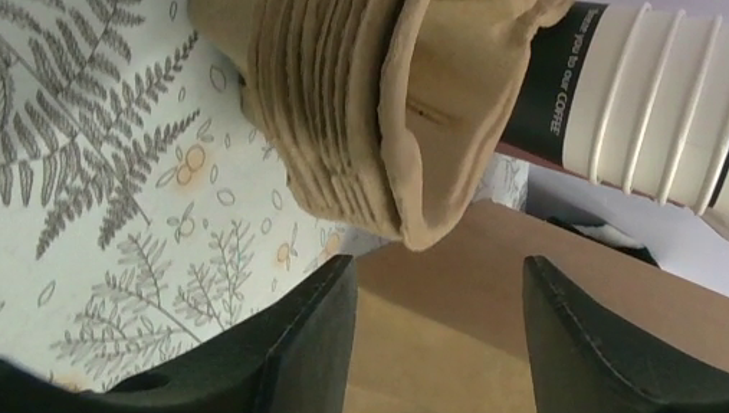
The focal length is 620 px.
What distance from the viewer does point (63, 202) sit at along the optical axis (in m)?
0.174

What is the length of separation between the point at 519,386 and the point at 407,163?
175mm

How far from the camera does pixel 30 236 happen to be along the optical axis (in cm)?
16.9

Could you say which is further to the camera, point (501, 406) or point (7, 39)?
point (501, 406)

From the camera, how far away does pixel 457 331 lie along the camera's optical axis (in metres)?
0.297

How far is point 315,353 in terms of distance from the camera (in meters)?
0.096

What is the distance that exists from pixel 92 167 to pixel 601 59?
197 mm

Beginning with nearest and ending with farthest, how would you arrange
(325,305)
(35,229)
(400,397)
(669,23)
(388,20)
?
(325,305), (388,20), (35,229), (669,23), (400,397)

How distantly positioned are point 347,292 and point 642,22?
0.666ft

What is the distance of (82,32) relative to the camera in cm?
16.1

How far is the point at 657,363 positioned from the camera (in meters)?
0.070

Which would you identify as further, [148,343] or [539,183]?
[539,183]

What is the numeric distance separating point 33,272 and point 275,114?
75mm

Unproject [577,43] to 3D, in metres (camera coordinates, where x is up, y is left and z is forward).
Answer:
(0.072, -0.094, 0.259)

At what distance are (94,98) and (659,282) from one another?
394mm

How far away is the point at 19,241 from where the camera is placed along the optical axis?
16.7cm

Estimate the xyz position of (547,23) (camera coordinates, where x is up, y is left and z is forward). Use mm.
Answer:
(76, -76, 246)

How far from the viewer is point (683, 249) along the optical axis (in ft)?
2.220

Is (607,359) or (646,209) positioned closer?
(607,359)

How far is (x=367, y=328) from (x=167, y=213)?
0.140 m

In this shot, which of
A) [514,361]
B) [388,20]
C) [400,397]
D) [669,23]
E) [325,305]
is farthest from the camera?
[400,397]

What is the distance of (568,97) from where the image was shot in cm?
26.1

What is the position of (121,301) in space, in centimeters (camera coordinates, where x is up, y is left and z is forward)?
(-2.9, 7.4, 20.5)
